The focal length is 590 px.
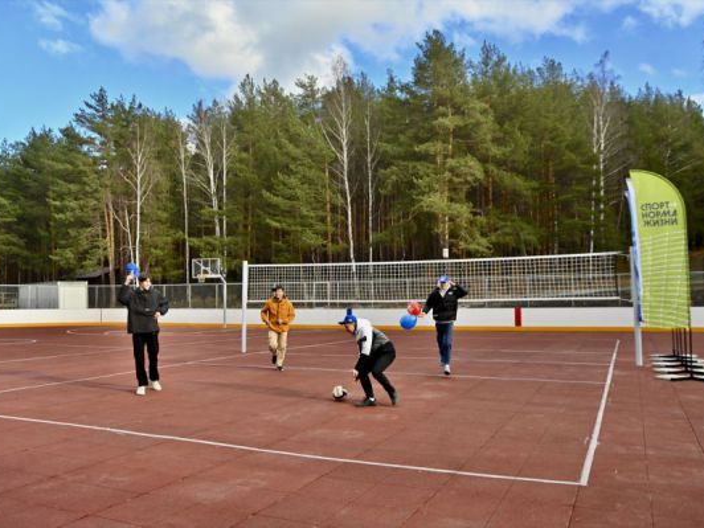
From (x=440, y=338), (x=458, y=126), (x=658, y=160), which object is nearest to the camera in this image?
(x=440, y=338)

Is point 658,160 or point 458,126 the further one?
point 658,160

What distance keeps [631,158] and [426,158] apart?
18.2m

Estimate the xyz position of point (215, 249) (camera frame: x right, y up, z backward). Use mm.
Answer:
(-9375, 998, -40390)

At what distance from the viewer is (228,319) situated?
30888 mm

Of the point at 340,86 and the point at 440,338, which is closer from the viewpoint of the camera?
the point at 440,338

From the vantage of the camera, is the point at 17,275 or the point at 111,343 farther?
the point at 17,275

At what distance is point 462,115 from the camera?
33243 millimetres

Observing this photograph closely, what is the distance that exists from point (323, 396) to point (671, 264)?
7094mm

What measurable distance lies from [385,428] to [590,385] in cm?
469

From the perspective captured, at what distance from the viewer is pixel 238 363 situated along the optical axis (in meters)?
14.3

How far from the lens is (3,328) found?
103ft

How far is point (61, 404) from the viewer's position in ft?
29.6

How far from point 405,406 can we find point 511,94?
33498 mm

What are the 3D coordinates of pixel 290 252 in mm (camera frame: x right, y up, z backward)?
(-4229, 820, -40519)

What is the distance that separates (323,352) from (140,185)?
31448 mm

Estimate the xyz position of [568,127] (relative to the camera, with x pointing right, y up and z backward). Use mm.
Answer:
(14096, 8879, -38155)

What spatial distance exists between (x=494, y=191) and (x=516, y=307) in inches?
632

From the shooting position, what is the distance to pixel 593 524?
403 cm

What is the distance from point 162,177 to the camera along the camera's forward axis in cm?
4398

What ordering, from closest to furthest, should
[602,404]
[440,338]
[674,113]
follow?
[602,404]
[440,338]
[674,113]

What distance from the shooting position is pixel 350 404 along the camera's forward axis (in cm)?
872

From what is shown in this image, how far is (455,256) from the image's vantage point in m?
34.2
